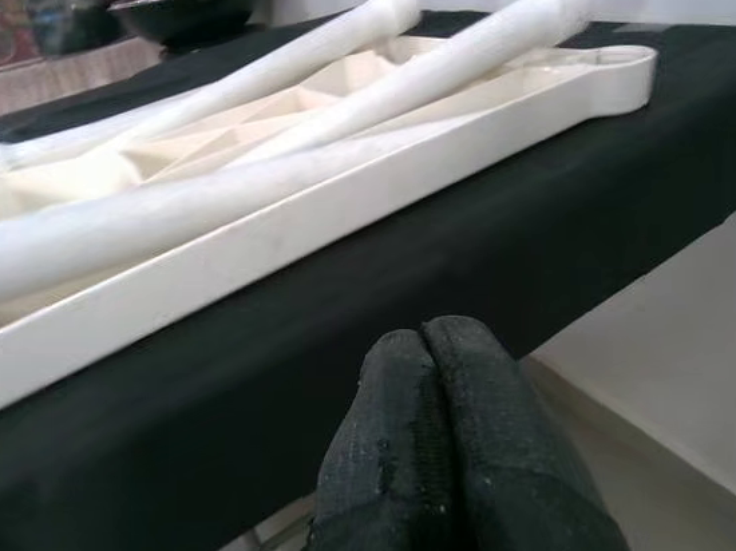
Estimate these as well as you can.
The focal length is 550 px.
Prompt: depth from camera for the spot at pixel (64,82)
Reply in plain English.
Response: Along the camera's viewing axis, the spot at pixel (64,82) is 1319 mm out.

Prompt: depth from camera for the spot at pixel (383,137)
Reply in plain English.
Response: Along the camera's viewing axis, the spot at pixel (383,137) is 297 mm out.

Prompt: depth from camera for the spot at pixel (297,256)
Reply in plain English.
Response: Along the camera's viewing axis, the spot at pixel (297,256) is 275 mm out.

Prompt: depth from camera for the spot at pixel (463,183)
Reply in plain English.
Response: Along the camera's viewing axis, the spot at pixel (463,183) is 312 mm out.

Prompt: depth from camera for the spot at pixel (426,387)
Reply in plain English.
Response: Along the camera's viewing axis, the spot at pixel (426,387) is 73 mm out.

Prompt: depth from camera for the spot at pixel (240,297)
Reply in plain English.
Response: Along the camera's viewing axis, the spot at pixel (240,297) is 265 mm out.

